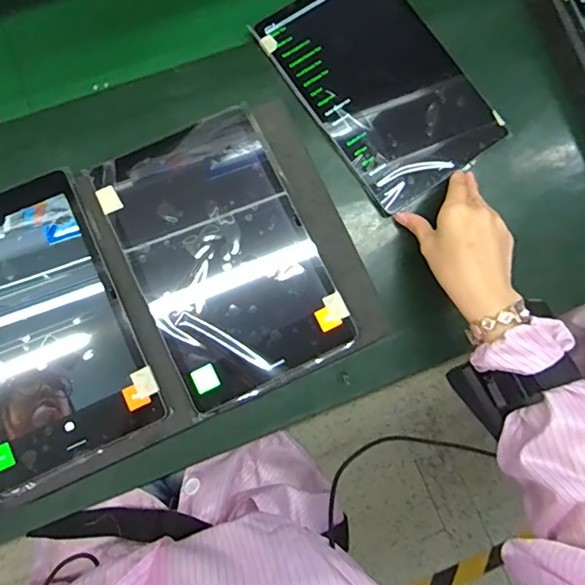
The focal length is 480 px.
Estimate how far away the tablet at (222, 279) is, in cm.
47.2
